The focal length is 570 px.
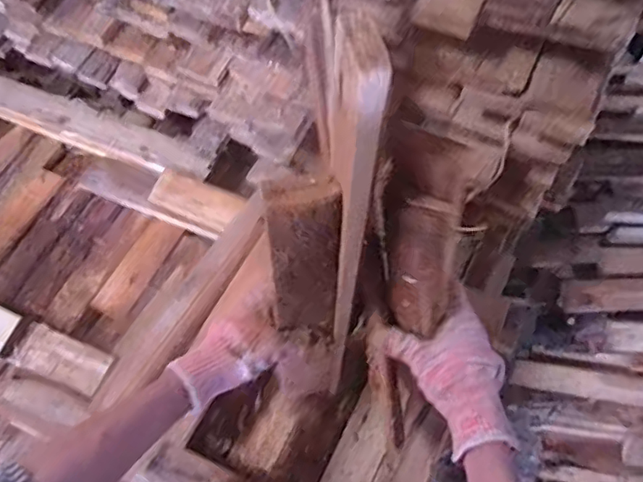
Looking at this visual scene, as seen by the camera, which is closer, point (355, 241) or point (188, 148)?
point (355, 241)

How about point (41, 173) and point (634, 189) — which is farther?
point (634, 189)

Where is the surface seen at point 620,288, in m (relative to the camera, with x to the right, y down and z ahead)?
(0.546, 0.088, 1.059)

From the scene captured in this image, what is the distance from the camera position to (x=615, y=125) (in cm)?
113.4

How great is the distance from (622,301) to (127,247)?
86.9 centimetres

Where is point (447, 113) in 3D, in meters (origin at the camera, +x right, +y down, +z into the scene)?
(0.139, -0.141, 0.646)

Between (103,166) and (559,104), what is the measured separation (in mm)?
639

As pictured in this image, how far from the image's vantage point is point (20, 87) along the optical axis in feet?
3.038

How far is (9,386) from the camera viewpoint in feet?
2.191

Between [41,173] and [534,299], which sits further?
[534,299]

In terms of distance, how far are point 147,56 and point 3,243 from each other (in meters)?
0.342

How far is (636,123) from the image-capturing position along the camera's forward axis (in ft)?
3.658

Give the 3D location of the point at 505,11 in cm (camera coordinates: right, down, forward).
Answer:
(16.5, -20.6, 52.5)

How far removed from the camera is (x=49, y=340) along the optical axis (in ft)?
2.347

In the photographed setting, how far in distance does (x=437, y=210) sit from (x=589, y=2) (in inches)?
9.78

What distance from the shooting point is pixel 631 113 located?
1.117m

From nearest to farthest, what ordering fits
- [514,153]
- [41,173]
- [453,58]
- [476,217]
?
[453,58] → [514,153] → [476,217] → [41,173]

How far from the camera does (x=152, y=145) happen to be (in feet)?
2.803

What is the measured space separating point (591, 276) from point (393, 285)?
2.349 feet

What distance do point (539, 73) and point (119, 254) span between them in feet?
1.894

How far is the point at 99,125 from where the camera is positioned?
87.6 centimetres

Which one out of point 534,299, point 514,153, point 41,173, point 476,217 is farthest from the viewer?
point 534,299

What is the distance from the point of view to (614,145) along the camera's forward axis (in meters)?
1.106
